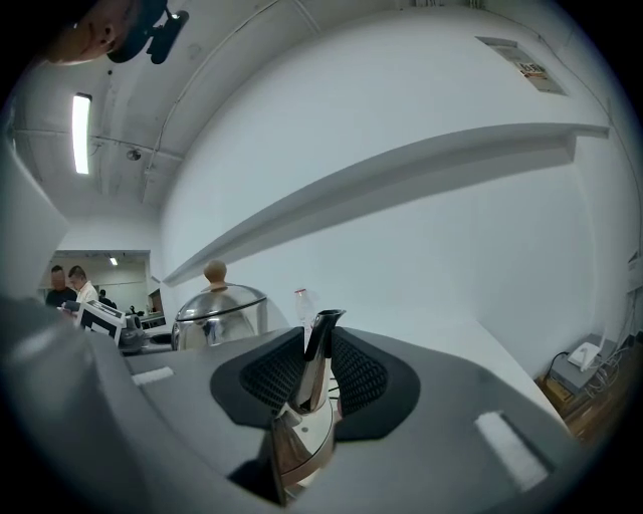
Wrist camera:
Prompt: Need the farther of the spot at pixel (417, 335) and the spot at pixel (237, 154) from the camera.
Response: The spot at pixel (237, 154).

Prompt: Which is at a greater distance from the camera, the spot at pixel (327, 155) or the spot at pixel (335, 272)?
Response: The spot at pixel (335, 272).

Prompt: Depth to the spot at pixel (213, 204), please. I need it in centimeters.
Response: Roughly 95.3 cm.

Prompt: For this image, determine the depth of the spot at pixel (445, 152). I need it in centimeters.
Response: Roughly 46.1 cm.

